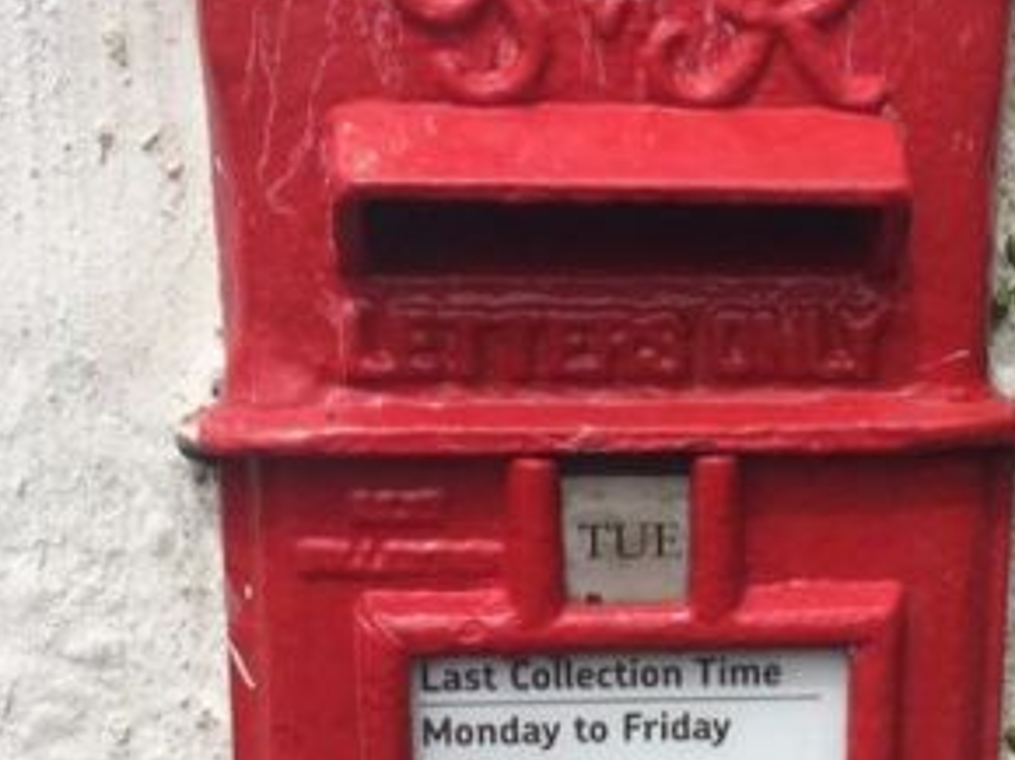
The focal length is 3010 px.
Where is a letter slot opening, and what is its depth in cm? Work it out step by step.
Location: (610, 190)
Endpoints: (330, 190), (904, 190)
Apparent size = 904 - 330 = 574 px
True size ≈ 16.1 cm
Distance = focal length × true size / apparent size = 3010 × 16.1 / 574 = 84.4 cm
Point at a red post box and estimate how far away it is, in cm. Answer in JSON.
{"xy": [614, 558], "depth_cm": 88.8}
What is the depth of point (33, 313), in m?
0.893
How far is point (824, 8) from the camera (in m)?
0.869
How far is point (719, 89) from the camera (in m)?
0.866
